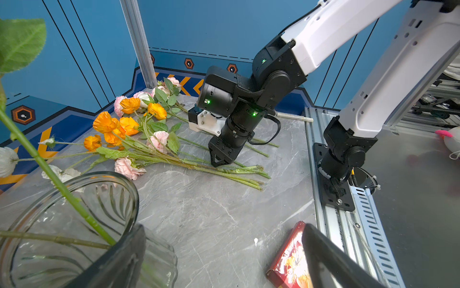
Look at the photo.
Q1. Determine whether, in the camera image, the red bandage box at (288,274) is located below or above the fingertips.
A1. below

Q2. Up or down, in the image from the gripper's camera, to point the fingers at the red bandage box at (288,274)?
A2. down

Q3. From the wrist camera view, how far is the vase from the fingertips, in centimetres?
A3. 16.1

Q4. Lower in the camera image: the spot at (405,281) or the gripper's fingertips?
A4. the spot at (405,281)

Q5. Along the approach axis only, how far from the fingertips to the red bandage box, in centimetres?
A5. 7.4

